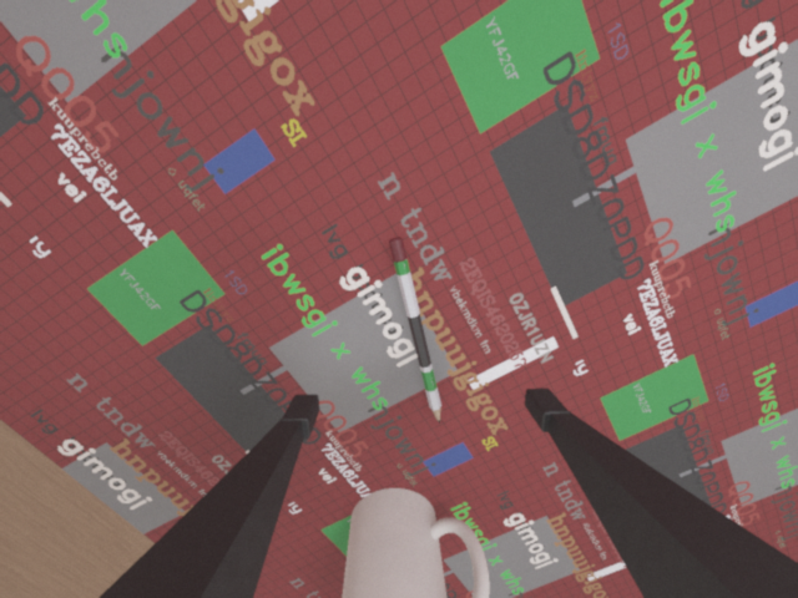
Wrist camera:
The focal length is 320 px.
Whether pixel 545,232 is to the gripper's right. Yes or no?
yes
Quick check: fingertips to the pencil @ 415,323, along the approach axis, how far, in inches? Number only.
3.8
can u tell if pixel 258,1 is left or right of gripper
left
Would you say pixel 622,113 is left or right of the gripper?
right
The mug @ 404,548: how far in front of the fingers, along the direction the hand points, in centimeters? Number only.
6.5
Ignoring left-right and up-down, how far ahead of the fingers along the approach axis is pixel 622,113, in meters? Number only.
0.098
